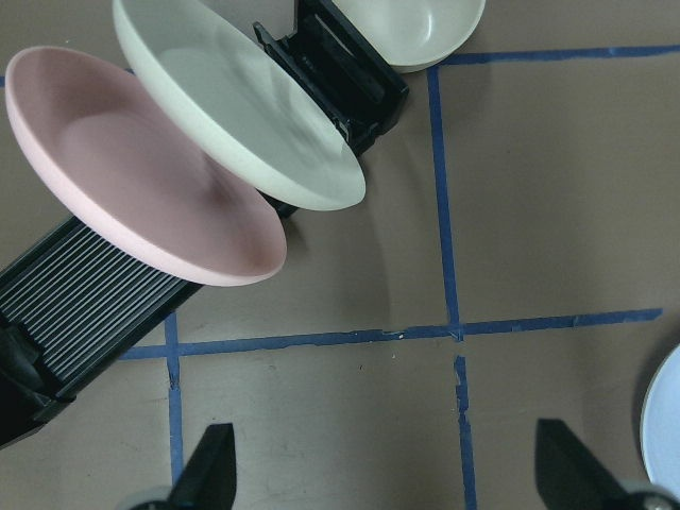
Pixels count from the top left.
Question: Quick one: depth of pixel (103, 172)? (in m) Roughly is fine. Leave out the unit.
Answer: 0.28

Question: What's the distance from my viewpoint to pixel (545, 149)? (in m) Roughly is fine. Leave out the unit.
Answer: 0.45

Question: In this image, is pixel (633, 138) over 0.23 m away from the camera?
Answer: yes

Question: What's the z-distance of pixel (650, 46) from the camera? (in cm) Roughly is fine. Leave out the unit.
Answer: 46

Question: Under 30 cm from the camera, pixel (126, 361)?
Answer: no

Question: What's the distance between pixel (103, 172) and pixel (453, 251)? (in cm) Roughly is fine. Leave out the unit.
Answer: 28

